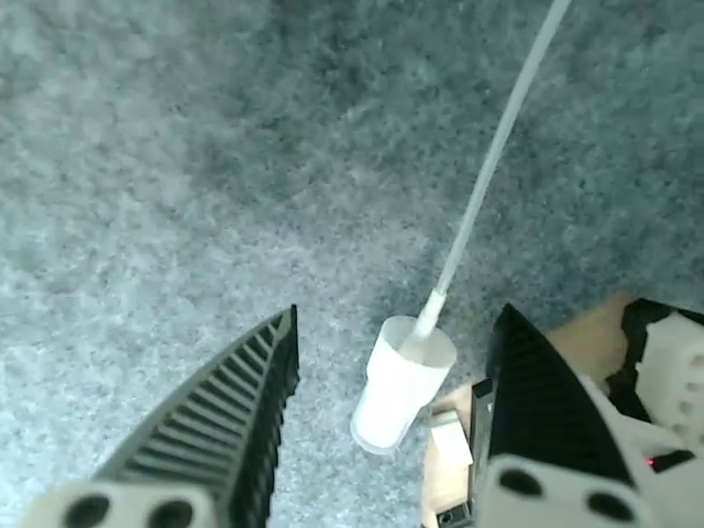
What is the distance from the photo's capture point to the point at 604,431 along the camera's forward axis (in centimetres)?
8.4

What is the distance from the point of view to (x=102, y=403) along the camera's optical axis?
0.503 feet

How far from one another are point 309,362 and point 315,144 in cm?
6.6

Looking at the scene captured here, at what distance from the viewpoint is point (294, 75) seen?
11.5 cm

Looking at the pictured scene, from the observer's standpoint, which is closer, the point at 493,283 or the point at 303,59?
the point at 303,59

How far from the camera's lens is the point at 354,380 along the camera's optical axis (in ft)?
0.512

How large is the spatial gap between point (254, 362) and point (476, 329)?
0.246ft

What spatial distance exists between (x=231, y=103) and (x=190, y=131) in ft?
0.040

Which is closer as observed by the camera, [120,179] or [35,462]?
[120,179]

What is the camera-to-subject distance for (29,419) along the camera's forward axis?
0.506 feet

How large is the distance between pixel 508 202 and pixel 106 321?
117 mm

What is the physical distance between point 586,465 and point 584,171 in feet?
0.274

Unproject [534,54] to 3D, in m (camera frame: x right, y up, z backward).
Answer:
(0.044, 0.051, -0.119)

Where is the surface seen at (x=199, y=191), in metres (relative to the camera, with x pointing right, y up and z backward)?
(-0.038, 0.019, -0.126)

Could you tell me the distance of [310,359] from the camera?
5.96 inches

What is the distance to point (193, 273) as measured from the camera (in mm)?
136

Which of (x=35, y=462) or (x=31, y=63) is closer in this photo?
(x=31, y=63)

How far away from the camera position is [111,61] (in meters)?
0.111

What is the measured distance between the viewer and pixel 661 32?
120mm

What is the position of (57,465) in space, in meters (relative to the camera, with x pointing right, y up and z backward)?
(-0.096, -0.065, -0.163)

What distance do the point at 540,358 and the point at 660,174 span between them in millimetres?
71
